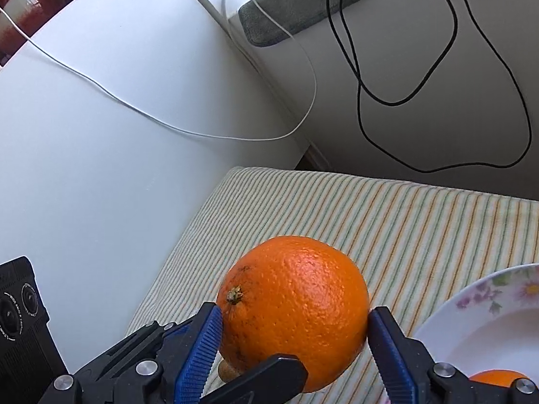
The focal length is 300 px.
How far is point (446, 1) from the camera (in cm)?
21.1
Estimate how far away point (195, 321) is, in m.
0.10
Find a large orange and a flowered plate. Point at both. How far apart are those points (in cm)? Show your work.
Large orange: pixel (294, 296), depth ≈ 10.6 cm
Flowered plate: pixel (535, 318), depth ≈ 12.9 cm
Offset across the image ≈ 14.9 cm
Depth offset = 12.9 - 10.6 = 2.3 cm
Total distance = sqrt(offset across the image^2 + depth offset^2) = sqrt(14.9^2 + 2.3^2) = 15.1 cm
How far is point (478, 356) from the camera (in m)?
0.15
